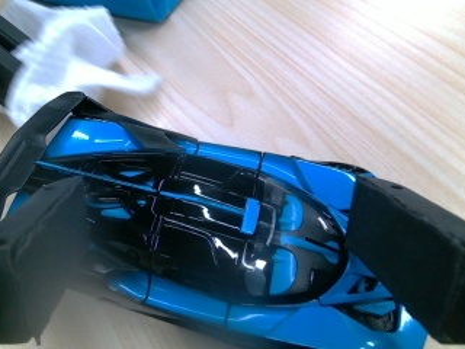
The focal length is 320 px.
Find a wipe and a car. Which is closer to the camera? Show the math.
Wipe: pixel (71, 53), depth ≈ 13.9 cm
Car: pixel (217, 218), depth ≈ 9.4 cm
Compare the depths: 9.4 < 13.9
Answer: car
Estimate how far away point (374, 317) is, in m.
0.090
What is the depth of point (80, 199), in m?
0.081
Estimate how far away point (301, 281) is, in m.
0.095
